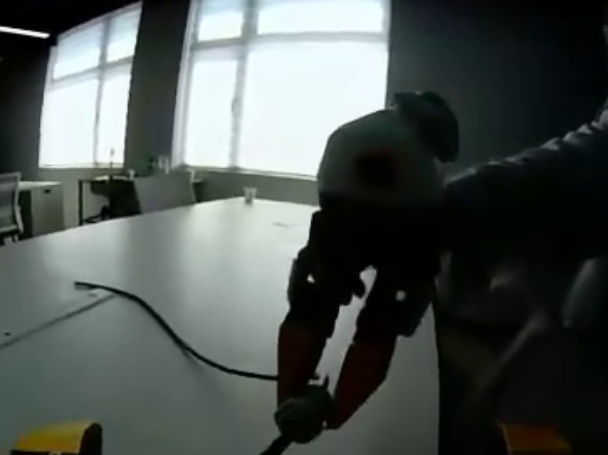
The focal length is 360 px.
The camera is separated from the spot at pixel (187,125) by 2.9m.
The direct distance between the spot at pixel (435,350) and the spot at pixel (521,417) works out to 0.3m.
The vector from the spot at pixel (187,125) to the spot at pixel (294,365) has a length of 3.1m.
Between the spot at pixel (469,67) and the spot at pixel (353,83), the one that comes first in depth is the spot at pixel (469,67).
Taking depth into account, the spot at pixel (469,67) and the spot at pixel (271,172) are 1.6m apart.
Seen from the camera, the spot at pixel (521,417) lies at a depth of 0.2m.
